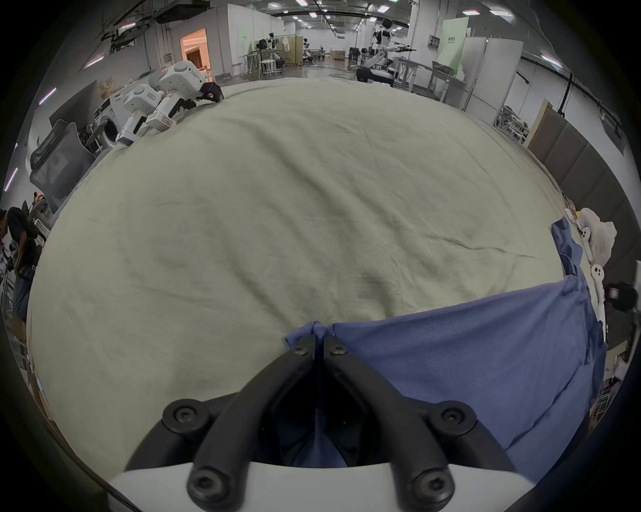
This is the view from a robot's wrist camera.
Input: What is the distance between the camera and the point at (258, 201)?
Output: 14.5 centimetres.
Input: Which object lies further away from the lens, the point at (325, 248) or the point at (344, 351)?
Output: The point at (325, 248).
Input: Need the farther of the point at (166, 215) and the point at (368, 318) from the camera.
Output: The point at (166, 215).
